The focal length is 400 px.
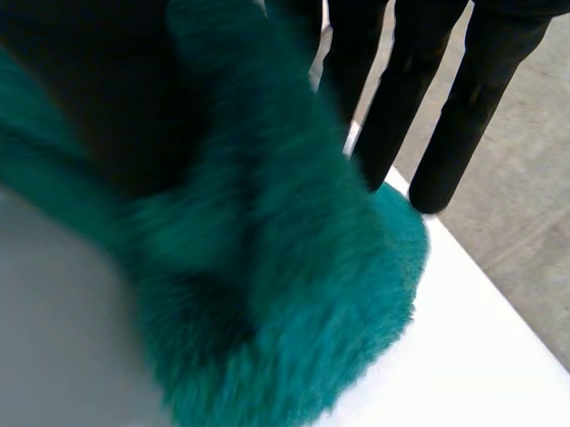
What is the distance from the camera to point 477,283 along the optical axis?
0.540m

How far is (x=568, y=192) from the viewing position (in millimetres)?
556

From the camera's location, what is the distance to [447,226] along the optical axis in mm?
654

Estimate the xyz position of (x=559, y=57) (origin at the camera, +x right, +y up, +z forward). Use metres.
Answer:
(0.410, 0.234, 0.585)

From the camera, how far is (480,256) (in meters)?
0.617

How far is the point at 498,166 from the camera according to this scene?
0.618 metres

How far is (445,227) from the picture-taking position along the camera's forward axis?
0.656 metres

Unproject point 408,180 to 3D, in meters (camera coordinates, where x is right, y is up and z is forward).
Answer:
(0.219, 0.058, 0.704)

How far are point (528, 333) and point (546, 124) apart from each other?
1.010 feet

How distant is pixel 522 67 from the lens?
0.612 m

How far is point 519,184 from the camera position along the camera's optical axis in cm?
59.6

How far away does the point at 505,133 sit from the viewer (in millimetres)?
617

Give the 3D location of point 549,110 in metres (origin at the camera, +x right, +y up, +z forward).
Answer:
(0.395, 0.155, 0.584)
